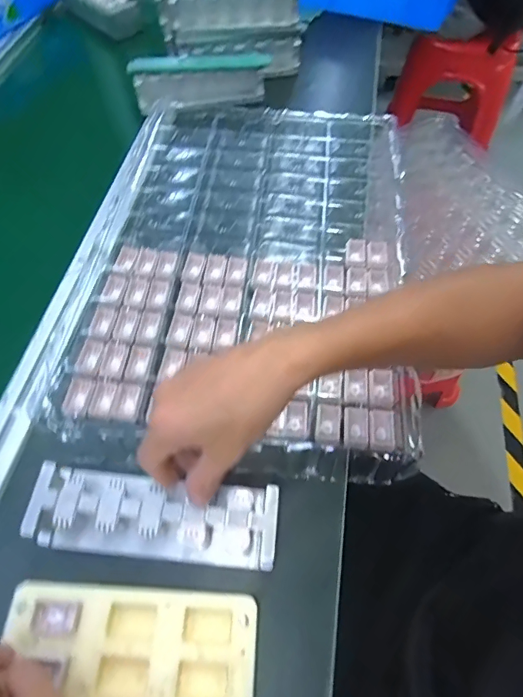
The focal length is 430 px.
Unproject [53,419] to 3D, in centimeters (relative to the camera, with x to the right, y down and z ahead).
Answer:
(-18.4, 6.3, 38.0)

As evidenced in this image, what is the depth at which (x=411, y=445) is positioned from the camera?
362mm

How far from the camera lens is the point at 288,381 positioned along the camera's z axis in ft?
0.90

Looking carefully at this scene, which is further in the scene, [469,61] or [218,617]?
[469,61]

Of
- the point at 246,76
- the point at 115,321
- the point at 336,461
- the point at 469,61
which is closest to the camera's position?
the point at 336,461

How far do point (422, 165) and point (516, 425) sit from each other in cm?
73.6

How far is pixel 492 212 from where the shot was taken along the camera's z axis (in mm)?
834

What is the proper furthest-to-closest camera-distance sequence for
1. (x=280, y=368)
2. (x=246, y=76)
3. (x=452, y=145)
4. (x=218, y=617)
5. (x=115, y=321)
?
1. (x=452, y=145)
2. (x=246, y=76)
3. (x=115, y=321)
4. (x=218, y=617)
5. (x=280, y=368)

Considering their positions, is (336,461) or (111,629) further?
(336,461)

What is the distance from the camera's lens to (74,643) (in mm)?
304

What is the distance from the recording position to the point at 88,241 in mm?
519

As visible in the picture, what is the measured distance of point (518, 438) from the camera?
1153mm

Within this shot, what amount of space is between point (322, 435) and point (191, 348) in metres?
0.15

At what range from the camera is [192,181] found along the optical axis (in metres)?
0.57

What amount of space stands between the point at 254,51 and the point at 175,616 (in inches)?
30.09

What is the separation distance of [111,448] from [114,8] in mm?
815

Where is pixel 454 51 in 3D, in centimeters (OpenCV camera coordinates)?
(59.0, -90.4, 131.2)

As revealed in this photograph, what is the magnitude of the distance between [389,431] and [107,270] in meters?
0.34

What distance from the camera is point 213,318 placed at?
45.4 centimetres

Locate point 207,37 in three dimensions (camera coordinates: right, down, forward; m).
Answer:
(-0.084, -0.481, 0.665)

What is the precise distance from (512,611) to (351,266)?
0.34 m

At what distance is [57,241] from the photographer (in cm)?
79.3

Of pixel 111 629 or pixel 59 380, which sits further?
pixel 59 380
